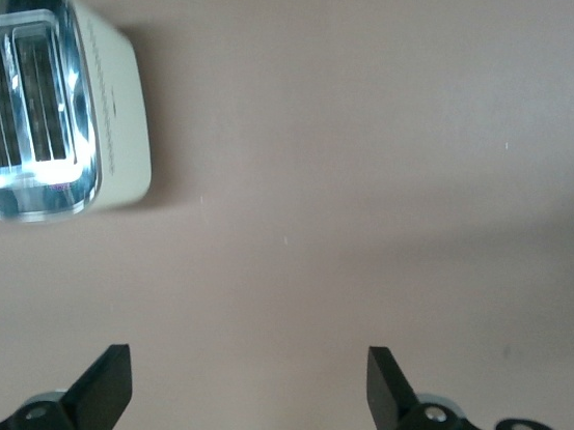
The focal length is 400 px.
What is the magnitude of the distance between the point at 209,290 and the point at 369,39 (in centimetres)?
43.3

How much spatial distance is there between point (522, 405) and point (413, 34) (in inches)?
22.68

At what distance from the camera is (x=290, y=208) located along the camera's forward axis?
0.595 m

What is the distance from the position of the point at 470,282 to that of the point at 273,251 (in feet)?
0.969

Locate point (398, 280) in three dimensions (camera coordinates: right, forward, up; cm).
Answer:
(16.5, 60.2, -9.7)

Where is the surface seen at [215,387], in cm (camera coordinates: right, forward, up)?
(-11.4, 63.0, -27.4)

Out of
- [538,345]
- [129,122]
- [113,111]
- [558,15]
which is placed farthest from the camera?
[538,345]

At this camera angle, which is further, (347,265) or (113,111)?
(347,265)

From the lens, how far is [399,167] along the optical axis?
584 mm

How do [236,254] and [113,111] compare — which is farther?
[236,254]

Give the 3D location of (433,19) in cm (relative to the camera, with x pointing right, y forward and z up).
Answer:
(20.1, 56.0, 27.0)

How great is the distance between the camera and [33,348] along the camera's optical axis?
0.632 metres

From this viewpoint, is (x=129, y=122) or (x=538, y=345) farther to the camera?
(x=538, y=345)

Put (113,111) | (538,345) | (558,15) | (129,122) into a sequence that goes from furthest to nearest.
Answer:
(538,345) → (558,15) → (129,122) → (113,111)

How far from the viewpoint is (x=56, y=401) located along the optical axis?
0.112 meters

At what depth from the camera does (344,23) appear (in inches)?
22.20

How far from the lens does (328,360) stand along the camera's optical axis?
0.620 metres

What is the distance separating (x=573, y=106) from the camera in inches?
22.35

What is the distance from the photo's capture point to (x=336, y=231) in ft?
1.958

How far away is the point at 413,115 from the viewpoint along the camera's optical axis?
57.5cm

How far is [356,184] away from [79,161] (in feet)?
1.192

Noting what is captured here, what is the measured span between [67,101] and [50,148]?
0.061m

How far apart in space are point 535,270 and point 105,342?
0.665m
